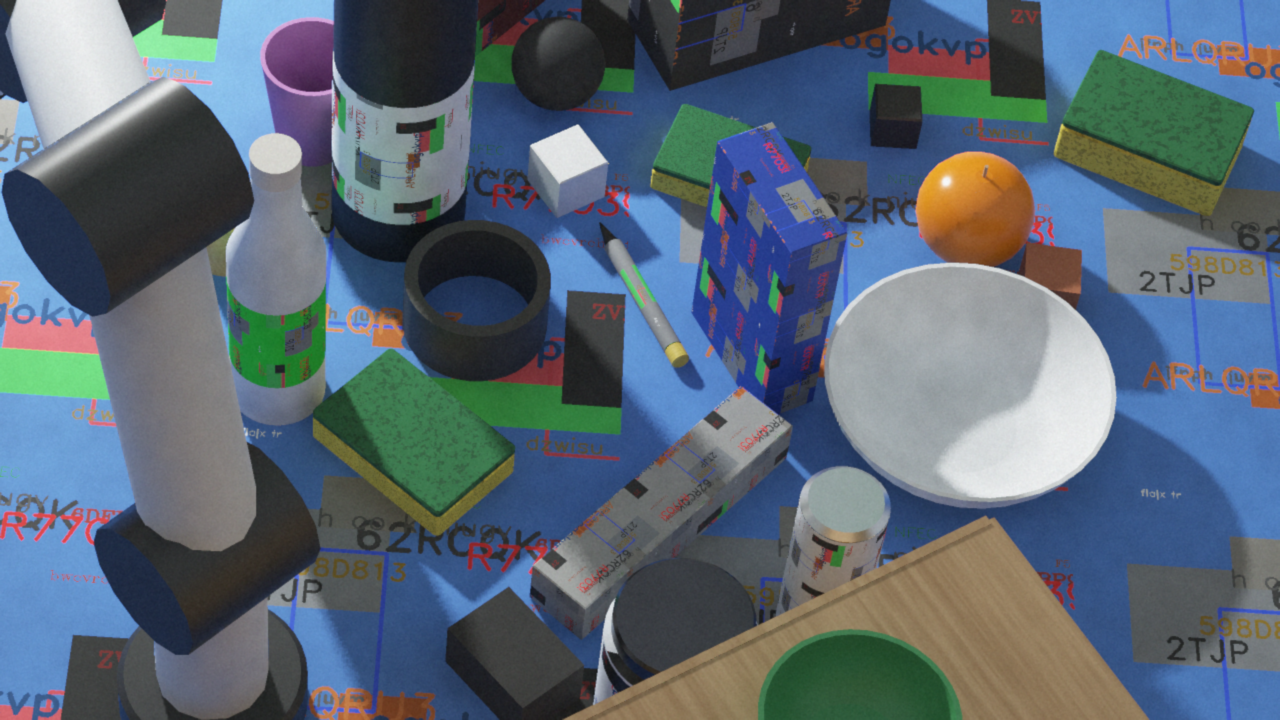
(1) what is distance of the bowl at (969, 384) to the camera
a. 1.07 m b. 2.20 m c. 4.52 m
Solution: b
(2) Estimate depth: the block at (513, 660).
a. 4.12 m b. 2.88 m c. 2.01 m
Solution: c
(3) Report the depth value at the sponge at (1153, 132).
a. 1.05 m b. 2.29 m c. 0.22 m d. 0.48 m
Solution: b
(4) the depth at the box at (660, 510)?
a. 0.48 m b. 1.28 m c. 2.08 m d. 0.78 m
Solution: c
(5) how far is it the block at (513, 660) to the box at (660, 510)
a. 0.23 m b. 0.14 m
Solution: b
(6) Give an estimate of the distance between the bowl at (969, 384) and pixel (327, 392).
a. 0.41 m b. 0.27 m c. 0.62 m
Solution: a
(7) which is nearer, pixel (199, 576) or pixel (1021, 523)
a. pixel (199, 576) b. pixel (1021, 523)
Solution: a
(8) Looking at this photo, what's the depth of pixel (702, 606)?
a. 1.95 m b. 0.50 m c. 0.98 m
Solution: a
